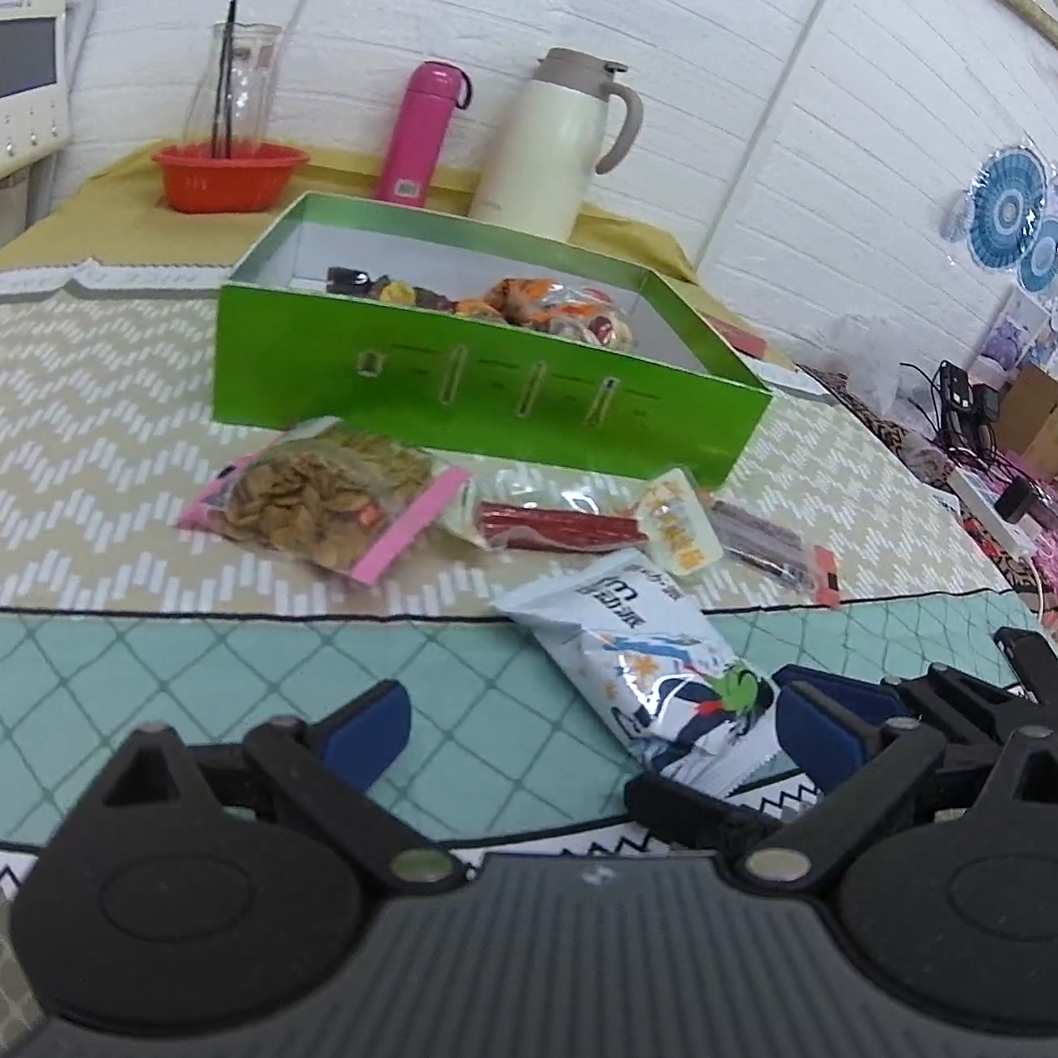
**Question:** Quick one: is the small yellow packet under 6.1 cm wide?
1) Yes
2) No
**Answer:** 1)

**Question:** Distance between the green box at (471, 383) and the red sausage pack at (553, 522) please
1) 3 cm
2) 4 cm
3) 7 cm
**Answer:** 3)

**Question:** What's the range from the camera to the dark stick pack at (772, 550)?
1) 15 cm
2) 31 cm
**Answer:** 2)

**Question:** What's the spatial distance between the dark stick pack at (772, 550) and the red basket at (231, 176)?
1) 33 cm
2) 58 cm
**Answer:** 2)

